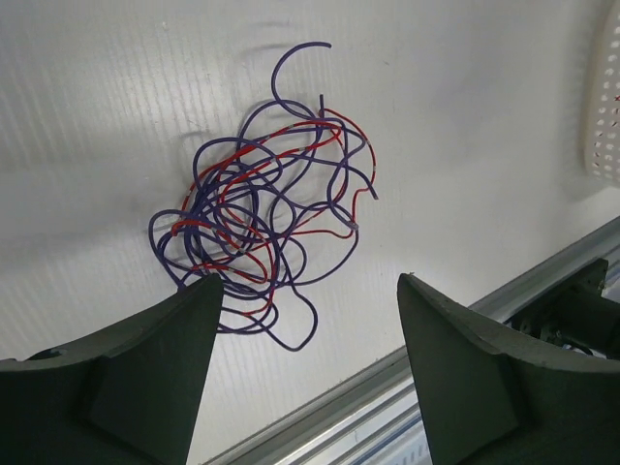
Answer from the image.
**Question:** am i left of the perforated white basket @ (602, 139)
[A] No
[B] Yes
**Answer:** B

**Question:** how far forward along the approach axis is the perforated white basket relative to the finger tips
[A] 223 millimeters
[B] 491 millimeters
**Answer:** A

